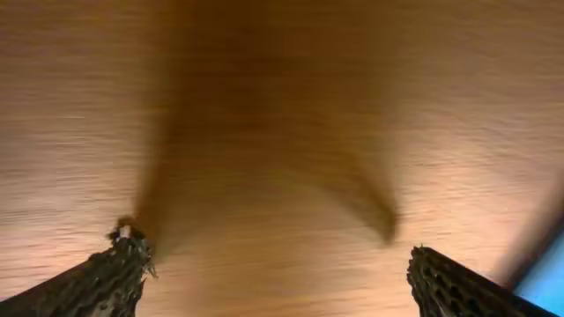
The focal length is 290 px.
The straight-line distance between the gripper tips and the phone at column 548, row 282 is 11.4 centimeters.
